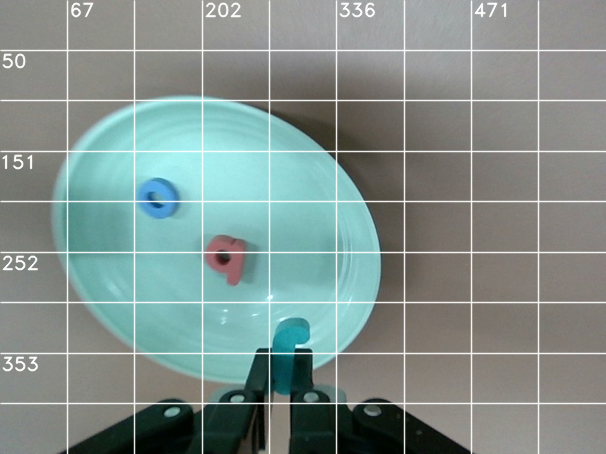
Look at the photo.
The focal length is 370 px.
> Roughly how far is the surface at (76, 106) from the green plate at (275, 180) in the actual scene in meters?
0.126
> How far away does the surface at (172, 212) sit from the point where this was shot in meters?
0.229
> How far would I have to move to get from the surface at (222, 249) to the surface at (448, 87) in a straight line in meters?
0.159
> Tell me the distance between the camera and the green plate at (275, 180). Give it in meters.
0.215
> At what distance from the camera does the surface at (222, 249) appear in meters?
0.234
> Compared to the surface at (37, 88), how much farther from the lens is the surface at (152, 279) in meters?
0.046
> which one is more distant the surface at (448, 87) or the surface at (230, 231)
surface at (230, 231)
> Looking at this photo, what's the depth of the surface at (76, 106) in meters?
0.214
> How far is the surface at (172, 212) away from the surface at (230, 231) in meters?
0.037
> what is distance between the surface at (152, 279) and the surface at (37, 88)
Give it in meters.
0.135
